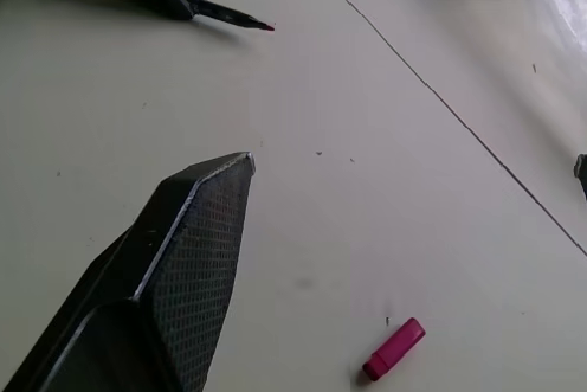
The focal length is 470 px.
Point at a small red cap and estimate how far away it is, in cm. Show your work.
Position in the image: (395, 348)
Edge pixels: (367, 375), (419, 323)
Span in pixels = sqrt((419 - 367)^2 + (375 - 323)^2) = 74 px
Real span: about 3.1 cm
Depth = focal length * real span / span in pixels = 470 * 3.1 / 74 = 19.7 cm
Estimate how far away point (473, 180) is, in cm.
29.3
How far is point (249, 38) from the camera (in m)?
0.306
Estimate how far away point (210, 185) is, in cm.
7.9
